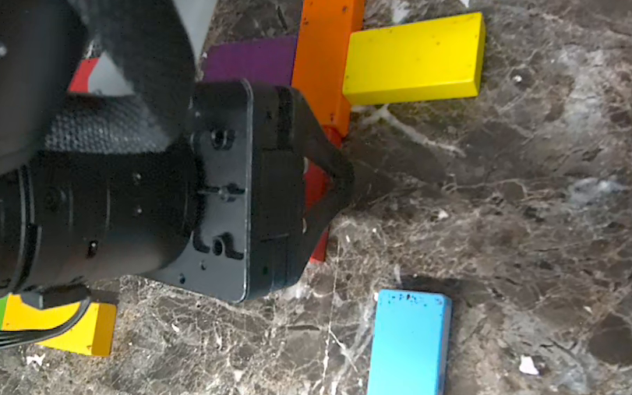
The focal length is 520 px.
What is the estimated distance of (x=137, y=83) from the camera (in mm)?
87

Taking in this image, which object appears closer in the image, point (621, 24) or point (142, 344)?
point (621, 24)

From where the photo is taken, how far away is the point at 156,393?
281 mm

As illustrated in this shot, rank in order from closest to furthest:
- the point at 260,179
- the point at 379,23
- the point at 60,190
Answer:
the point at 60,190 < the point at 260,179 < the point at 379,23

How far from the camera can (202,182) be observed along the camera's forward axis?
6.80 inches

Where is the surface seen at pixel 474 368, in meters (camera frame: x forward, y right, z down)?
(0.218, 0.064, 0.067)

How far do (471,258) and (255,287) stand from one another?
10.7 centimetres

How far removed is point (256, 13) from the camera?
0.319 m

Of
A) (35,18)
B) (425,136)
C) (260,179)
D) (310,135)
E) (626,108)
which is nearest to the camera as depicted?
(35,18)

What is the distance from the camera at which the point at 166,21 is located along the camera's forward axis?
0.280ft

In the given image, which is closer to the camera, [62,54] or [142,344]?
[62,54]

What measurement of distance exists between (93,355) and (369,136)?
0.646 feet

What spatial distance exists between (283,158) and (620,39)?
0.150m

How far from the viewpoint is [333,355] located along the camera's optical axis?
24.4 cm

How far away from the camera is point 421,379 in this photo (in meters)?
0.211

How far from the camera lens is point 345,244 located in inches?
10.09

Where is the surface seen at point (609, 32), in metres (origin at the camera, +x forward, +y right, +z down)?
(0.233, 0.116, -0.060)

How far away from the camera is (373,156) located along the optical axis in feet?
0.861

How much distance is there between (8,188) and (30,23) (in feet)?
0.184

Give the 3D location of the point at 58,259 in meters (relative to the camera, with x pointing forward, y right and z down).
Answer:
(0.136, -0.071, 0.016)

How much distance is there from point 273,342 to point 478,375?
0.097 meters

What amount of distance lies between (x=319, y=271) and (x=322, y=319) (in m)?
0.022
